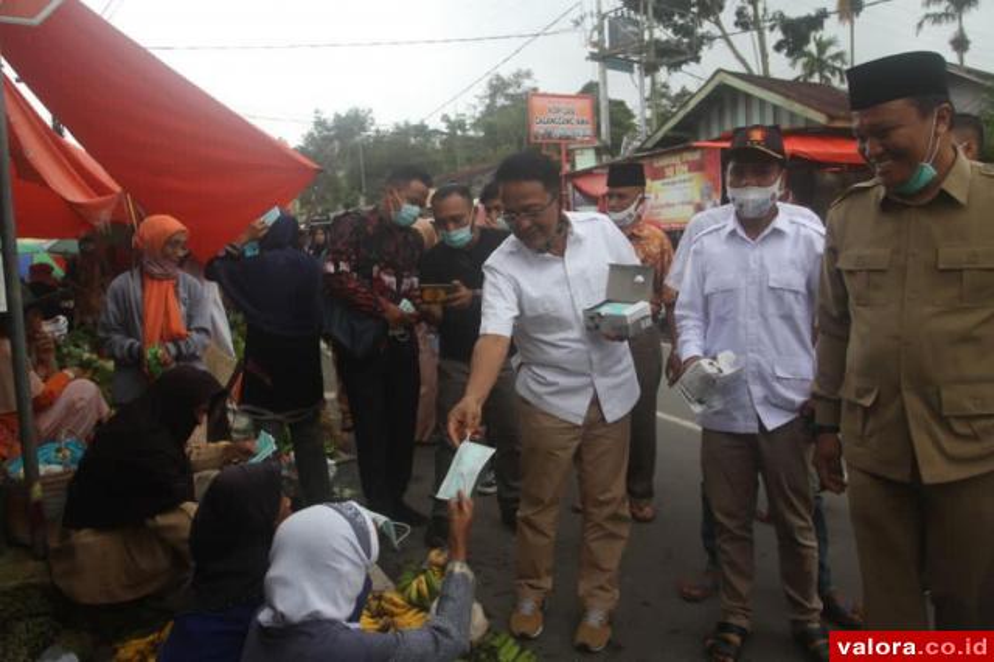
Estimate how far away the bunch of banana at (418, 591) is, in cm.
334.6
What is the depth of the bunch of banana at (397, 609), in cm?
324.2
